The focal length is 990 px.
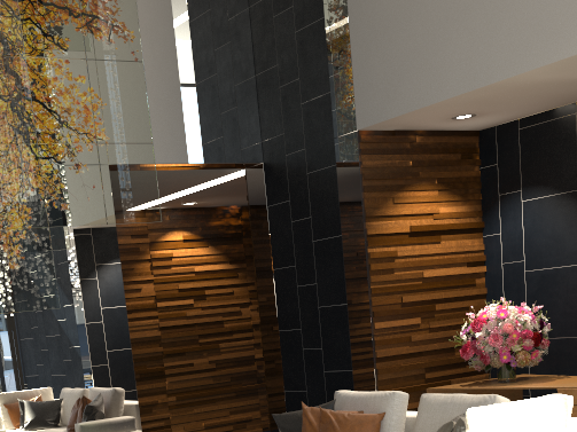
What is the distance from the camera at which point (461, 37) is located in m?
7.45

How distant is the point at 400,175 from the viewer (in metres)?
8.56

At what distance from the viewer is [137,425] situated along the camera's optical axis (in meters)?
8.42

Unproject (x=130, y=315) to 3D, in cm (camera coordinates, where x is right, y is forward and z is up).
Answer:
(-184, 1173, -111)

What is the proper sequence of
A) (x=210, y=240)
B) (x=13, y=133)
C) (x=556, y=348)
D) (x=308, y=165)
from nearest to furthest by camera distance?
(x=13, y=133)
(x=556, y=348)
(x=308, y=165)
(x=210, y=240)

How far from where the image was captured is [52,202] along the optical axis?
24.1 feet

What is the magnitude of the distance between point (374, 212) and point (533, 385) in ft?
6.34

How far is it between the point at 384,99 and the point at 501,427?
3512 mm

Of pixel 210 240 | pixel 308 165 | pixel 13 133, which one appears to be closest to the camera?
pixel 13 133

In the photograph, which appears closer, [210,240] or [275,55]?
[275,55]

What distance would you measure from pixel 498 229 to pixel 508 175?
0.44 metres

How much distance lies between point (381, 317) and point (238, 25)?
295 centimetres

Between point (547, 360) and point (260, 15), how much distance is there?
3863mm

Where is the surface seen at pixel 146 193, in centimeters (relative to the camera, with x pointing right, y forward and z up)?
(-106, 777, 16)

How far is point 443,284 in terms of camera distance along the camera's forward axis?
8.72 metres

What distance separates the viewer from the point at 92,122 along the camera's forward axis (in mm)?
7605

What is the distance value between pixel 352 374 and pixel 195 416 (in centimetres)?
408

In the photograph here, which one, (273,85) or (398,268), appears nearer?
(398,268)

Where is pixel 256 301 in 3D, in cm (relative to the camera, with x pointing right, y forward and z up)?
(-40, 1273, -104)

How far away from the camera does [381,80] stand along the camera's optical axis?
8149 millimetres

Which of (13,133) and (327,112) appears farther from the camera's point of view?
(327,112)

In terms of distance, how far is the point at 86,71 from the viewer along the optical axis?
7640mm

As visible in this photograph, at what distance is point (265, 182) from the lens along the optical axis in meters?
9.49
